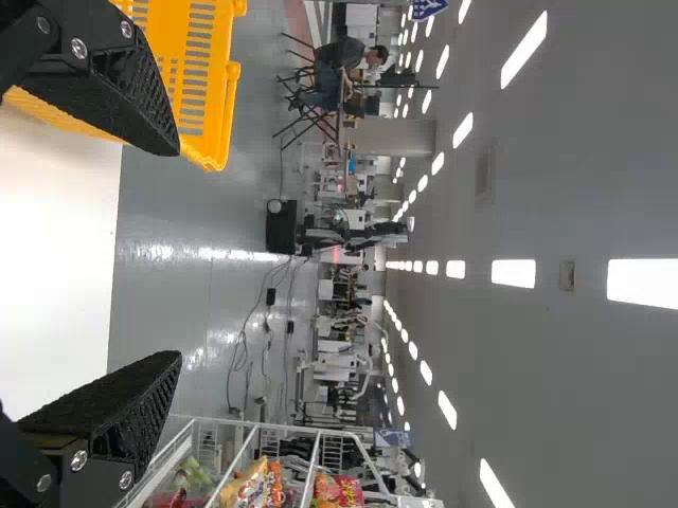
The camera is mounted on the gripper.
Question: what is distance of the point at x=638, y=215 to the camera
Answer: 251 centimeters

Question: what is distance of the point at x=149, y=345 to the camera
Answer: 216 centimeters

Question: what is distance of the point at x=208, y=285 to the camera
Answer: 293 centimeters

Question: what is distance of the point at x=654, y=421 to the camera
Answer: 229 centimeters

Question: what is distance of the point at x=268, y=93 to the camera
Answer: 429 centimeters

